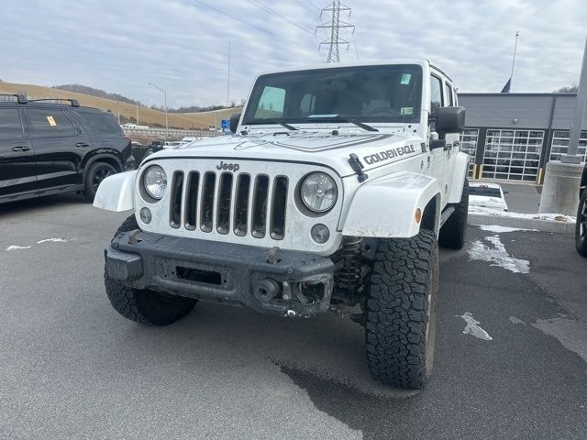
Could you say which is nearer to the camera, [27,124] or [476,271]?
[476,271]

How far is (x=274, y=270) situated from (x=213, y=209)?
61cm

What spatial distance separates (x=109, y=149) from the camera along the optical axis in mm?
8555

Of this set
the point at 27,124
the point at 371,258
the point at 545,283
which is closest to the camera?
the point at 371,258

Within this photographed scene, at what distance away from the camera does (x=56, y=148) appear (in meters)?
7.54

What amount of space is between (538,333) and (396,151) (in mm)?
1838

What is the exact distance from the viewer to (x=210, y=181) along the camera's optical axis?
2.71 m

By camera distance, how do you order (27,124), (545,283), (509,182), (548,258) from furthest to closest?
(509,182), (27,124), (548,258), (545,283)

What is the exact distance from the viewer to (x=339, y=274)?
275cm

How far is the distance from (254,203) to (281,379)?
1127 mm

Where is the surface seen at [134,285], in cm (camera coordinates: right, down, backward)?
(-94, 39, -271)

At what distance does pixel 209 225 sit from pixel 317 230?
67cm

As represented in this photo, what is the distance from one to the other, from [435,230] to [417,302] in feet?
3.30

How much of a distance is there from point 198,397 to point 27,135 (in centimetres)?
624

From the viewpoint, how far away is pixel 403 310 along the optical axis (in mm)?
2430

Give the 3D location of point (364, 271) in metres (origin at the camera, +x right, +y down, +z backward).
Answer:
(0.44, 0.32, -2.81)

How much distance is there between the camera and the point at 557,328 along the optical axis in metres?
3.65

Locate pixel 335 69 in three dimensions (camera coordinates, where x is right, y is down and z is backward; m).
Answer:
(0.37, -1.34, -4.05)

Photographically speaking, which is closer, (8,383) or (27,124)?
(8,383)

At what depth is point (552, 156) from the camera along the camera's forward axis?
26203 mm

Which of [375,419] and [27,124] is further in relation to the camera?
[27,124]

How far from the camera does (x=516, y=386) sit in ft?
9.11

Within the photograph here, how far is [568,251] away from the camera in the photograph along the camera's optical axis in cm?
607
